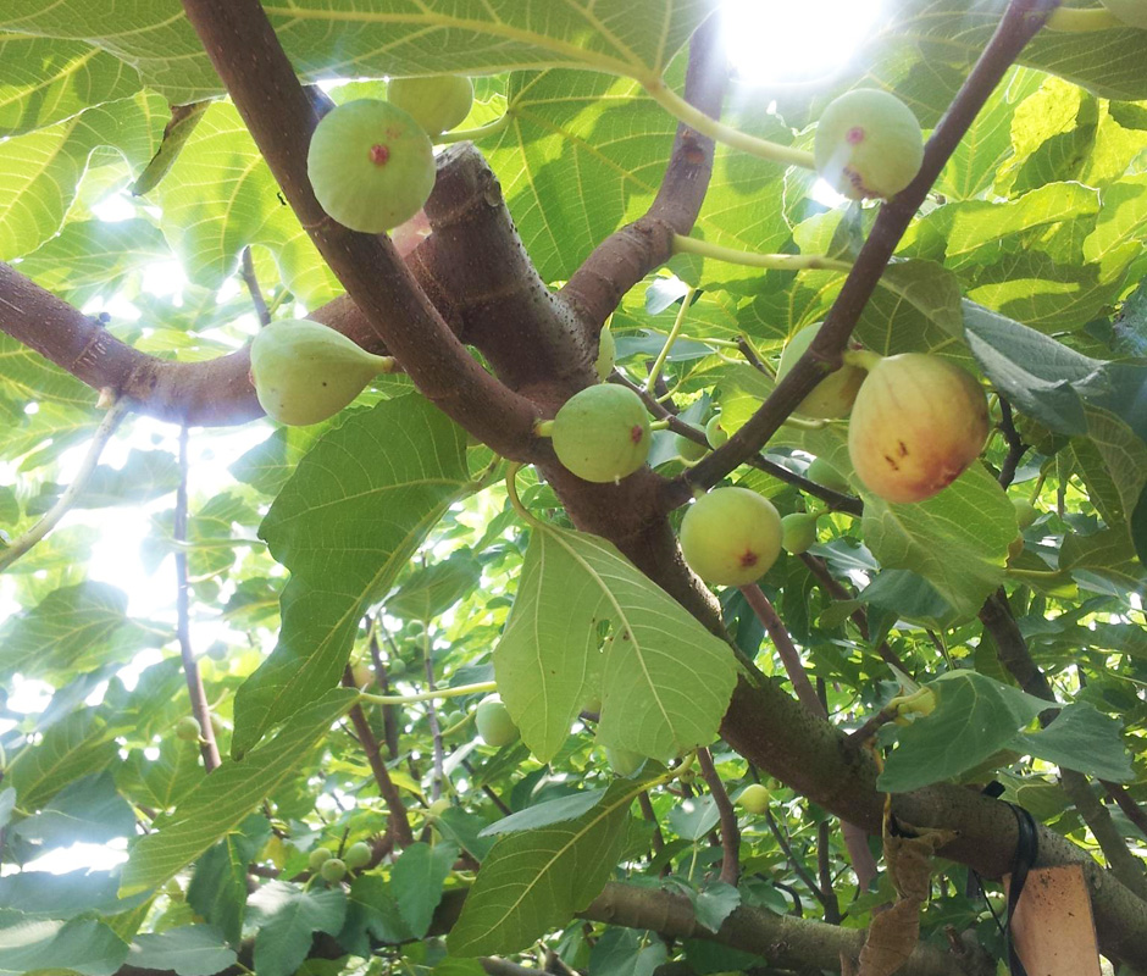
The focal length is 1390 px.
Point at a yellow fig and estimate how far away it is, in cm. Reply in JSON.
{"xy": [915, 426], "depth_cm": 44.0}
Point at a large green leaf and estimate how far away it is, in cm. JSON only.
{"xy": [347, 544], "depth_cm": 59.0}
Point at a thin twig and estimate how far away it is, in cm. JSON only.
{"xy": [187, 624], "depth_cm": 106.4}
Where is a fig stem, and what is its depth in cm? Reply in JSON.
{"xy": [758, 258], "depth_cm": 49.9}
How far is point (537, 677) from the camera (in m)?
0.59
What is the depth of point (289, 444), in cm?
85.5
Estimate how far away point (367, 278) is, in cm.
43.3
